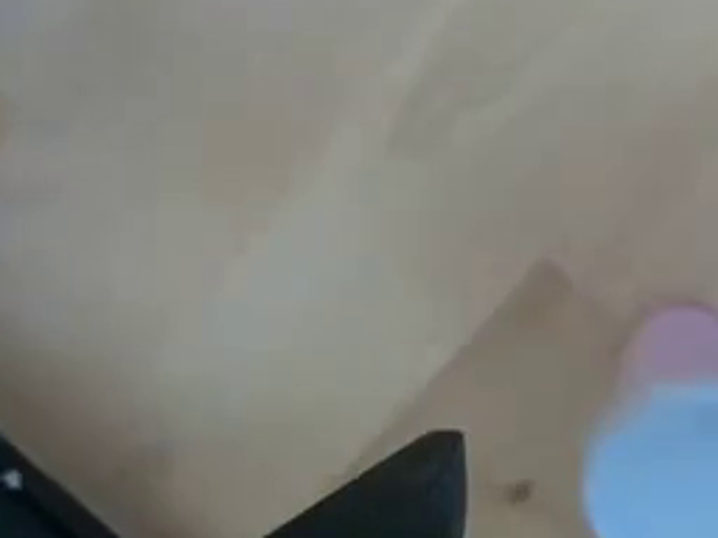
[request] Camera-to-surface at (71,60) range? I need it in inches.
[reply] approximately 7.6 inches
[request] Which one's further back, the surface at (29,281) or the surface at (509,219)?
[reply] the surface at (29,281)
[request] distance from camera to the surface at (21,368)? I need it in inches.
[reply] approximately 8.2 inches
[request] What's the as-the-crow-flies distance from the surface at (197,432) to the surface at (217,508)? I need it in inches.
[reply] approximately 0.7 inches
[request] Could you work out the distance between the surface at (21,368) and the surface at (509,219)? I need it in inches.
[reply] approximately 4.3 inches
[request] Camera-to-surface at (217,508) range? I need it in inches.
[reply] approximately 7.9 inches
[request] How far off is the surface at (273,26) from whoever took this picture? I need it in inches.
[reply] approximately 7.0 inches
